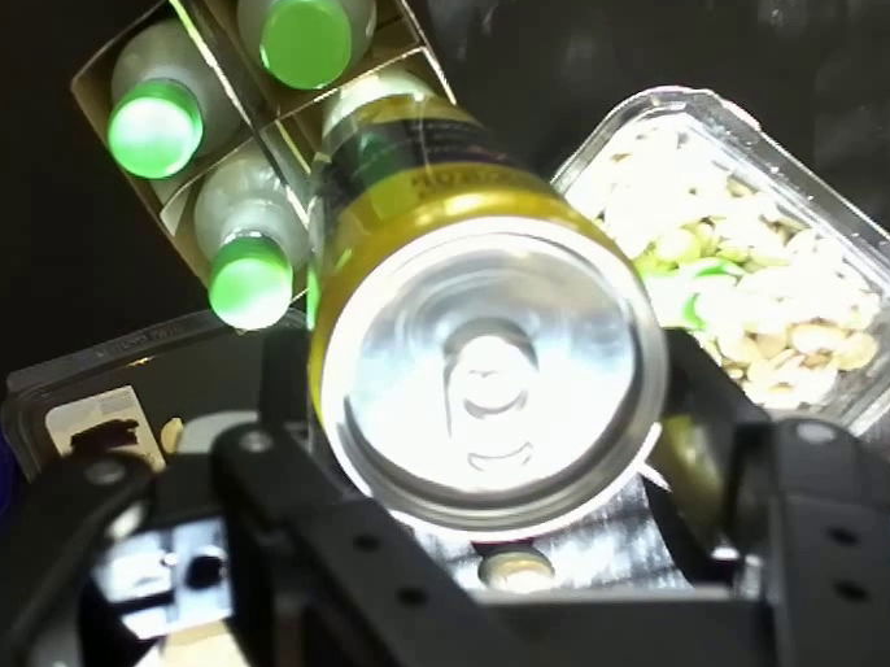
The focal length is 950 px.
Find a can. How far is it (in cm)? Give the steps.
Pixel: (488, 365)
Edges: (313, 317), (653, 317)
Size in pixels = 653 - 313 = 340 px
Actual size ≈ 5.4 cm
Depth = focal length · actual size / size in pixels = 950 · 5.4 / 340 = 15.1 cm
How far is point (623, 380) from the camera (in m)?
0.15
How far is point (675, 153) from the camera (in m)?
0.39
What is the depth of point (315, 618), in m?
0.09
